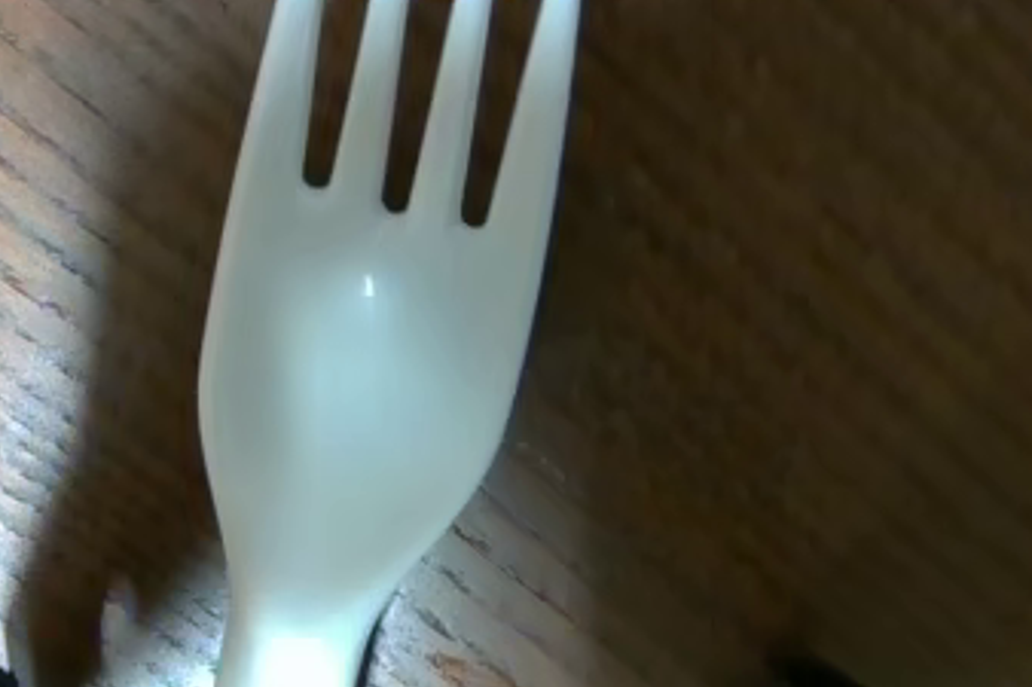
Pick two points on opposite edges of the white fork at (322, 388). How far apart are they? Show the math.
True size ≈ 2.6 cm
Edge pixels: (203, 365), (503, 425)
Size in pixels = √((503 − 203)² + (425 − 365)²) = 306 px
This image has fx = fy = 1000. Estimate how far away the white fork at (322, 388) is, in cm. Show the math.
Distance = focal length × true size ÷ size in pixels = 1000 × 2.6 ÷ 306 = 8.5 cm
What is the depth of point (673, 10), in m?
0.074
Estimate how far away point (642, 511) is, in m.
0.090
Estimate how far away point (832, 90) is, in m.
0.075
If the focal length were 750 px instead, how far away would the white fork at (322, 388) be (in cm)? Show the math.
Distance = focal length × true size ÷ size in pixels = 750 × 2.6 ÷ 306 = 6.4 cm
